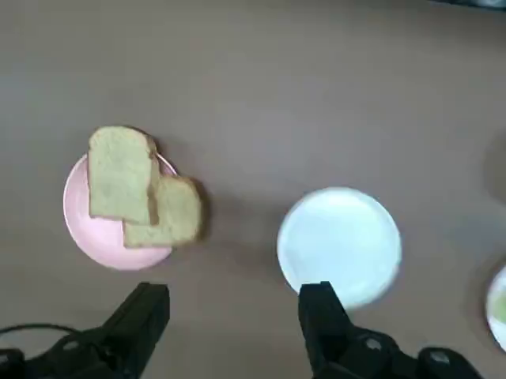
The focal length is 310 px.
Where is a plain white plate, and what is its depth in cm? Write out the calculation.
Position in the image: (339, 245)
Endpoints: (280, 225), (399, 265)
Apparent size = sqrt((399 - 280)**2 + (265 - 225)**2) = 126 px
Physical size ~ 19.3 cm
Distance = focal length * physical size / apparent size = 310 * 19.3 / 126 = 47.5 cm
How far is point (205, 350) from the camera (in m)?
0.512
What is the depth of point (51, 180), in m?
0.507
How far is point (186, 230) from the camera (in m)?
0.443
